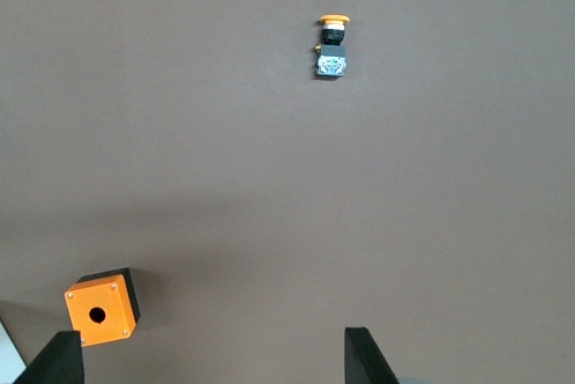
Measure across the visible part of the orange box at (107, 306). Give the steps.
True span ≈ 8.5 cm
Endpoints: (70, 316), (135, 299)
Apparent span = √((135 − 70)² + (316 − 299)²) = 67 px
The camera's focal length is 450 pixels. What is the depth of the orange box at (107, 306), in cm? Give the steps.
Distance = focal length × true span / apparent span = 450 × 8.5 / 67 = 57.1 cm
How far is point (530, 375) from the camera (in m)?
0.656
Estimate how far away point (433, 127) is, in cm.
61.5
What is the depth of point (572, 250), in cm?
63.3
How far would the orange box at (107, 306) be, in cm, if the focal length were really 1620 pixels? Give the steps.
Distance = focal length × true span / apparent span = 1620 × 8.5 / 67 = 205.5 cm
